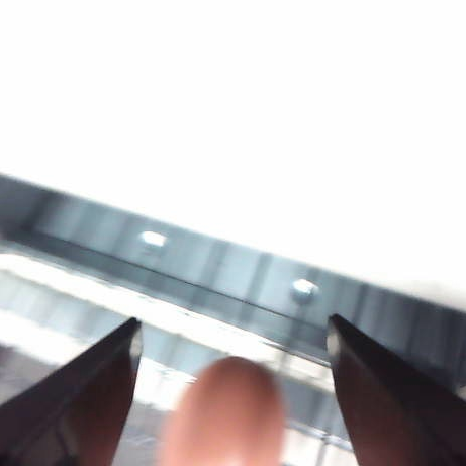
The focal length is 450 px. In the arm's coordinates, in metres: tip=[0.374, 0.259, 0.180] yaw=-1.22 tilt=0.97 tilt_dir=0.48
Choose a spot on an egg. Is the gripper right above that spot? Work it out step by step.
Egg: pixel (225, 416)
Going straight down, the gripper lands at: (237, 331)
Gap right in the picture ≈ -0.012 m
Gap up in the picture ≈ -0.013 m
Picture right, in the arm's axes = (cos(yaw), sin(yaw)) = (cos(-1.22), sin(-1.22)) = (0.344, -0.939)
Picture up, in the arm's axes = (-sin(yaw), cos(yaw)) = (0.939, 0.344)
Move = gap right × picture right + gap up × picture up = -0.012 × (0.344, -0.939) + (-0.013) × (0.939, 0.344) = (-0.016, 0.007) m
New position = tip + move = (0.374, 0.259) + (-0.016, 0.007) = (0.358, 0.266) m
Length of the move = √((-0.016)² + 0.007²) = 0.017 m
Lined up (within 0.02 m)? 0.017 < 0.02, so yes
